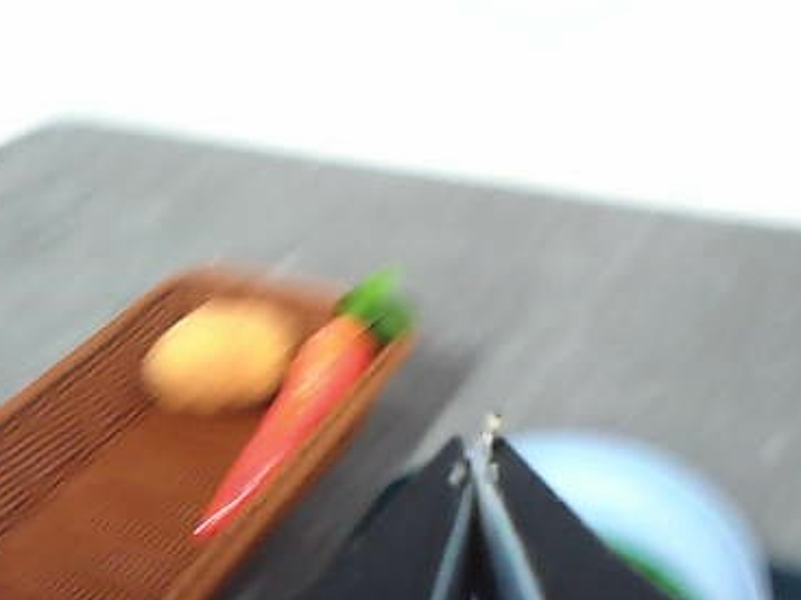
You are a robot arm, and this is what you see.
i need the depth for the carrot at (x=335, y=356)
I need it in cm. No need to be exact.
56
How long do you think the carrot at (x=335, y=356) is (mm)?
154
